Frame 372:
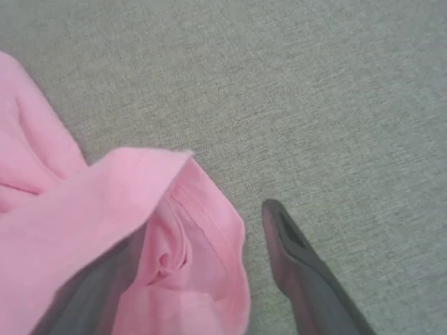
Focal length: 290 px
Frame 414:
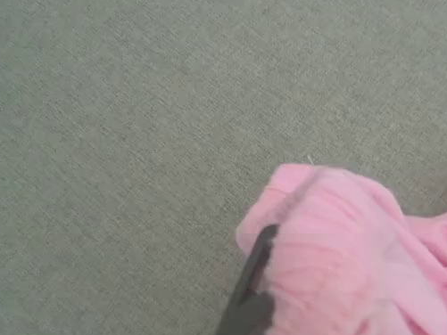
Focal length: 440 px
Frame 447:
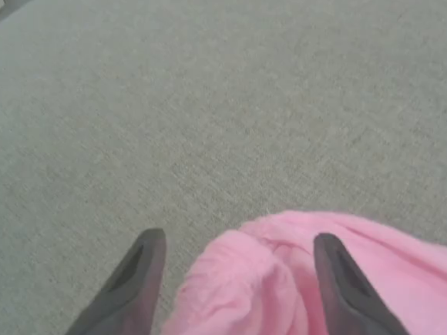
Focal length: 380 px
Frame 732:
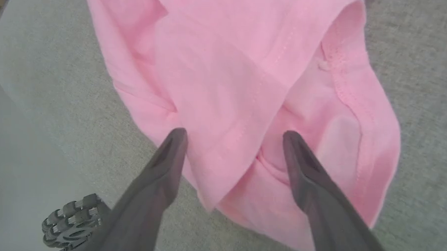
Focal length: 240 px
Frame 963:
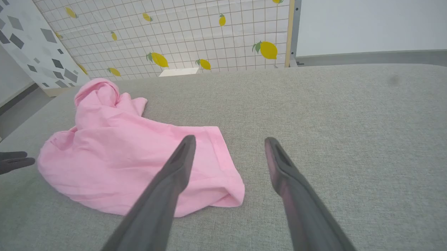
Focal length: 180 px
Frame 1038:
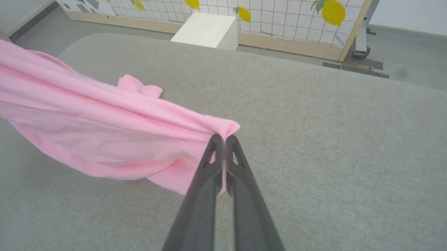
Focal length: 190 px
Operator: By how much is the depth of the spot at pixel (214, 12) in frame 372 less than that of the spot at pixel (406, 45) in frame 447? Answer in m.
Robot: 0.053 m
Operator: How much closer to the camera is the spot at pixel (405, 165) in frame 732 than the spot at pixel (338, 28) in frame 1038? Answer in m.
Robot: 0.531 m
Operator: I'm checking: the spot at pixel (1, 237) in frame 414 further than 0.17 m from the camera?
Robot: yes
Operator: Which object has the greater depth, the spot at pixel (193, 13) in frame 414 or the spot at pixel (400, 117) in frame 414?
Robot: the spot at pixel (193, 13) in frame 414
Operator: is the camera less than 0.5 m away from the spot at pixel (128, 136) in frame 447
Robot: yes
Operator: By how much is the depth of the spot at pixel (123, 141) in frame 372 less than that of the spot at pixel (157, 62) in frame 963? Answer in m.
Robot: 0.784 m
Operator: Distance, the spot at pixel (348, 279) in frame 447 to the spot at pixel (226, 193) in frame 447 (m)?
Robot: about 0.098 m
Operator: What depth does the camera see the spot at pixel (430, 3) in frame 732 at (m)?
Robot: about 0.106 m
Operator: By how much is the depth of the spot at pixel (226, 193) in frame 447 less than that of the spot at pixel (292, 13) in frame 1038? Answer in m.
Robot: 0.478 m
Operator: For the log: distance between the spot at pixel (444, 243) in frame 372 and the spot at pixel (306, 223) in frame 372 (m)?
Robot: about 0.053 m
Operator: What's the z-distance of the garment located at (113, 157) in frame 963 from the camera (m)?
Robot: about 0.224 m
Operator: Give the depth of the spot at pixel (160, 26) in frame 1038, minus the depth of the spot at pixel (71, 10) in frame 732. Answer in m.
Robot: 0.722 m
